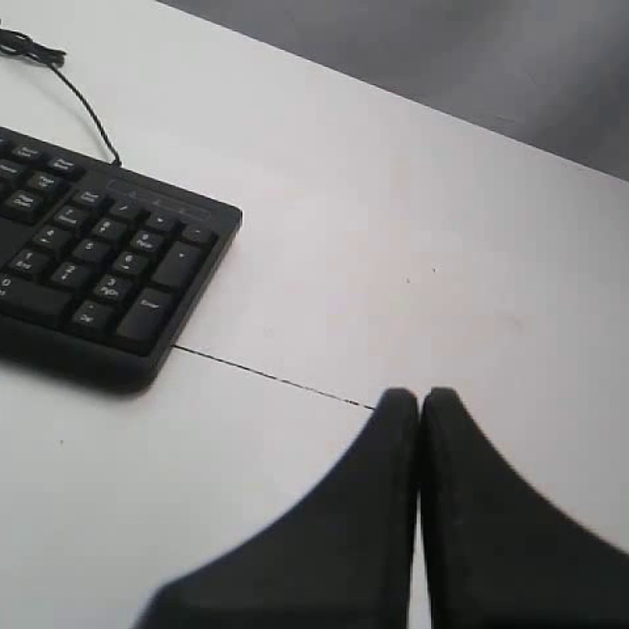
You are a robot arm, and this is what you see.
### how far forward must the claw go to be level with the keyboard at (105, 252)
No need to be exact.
Around 0.20 m forward.

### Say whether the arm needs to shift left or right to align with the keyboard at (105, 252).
Looks like left.

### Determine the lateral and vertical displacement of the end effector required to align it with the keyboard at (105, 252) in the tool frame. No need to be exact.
It's 0.15 m left and 0.02 m down in the gripper's frame.

